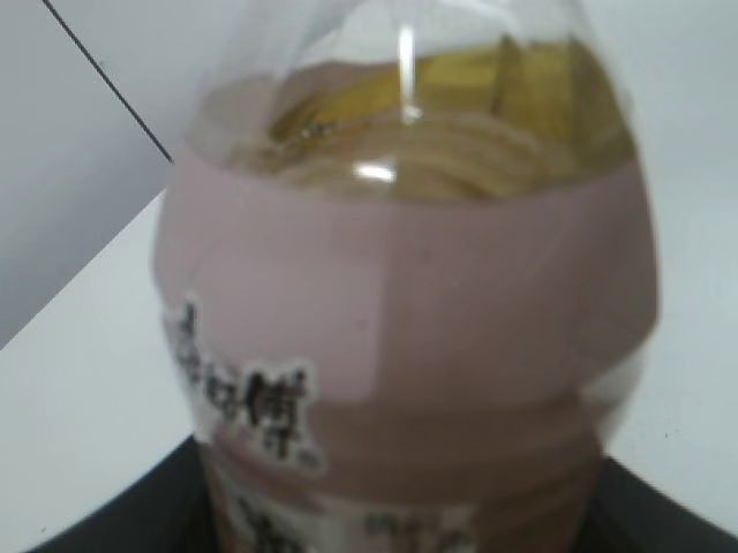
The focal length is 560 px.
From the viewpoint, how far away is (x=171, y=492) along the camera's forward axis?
7.9 centimetres

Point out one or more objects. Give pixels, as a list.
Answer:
- label (404, 347)

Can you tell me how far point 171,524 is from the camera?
0.072m

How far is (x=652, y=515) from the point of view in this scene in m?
0.073

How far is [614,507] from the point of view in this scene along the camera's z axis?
7.5 centimetres

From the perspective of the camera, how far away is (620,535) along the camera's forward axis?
2.68 inches

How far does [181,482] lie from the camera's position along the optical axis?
0.081 metres

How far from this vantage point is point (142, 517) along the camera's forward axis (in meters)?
0.073
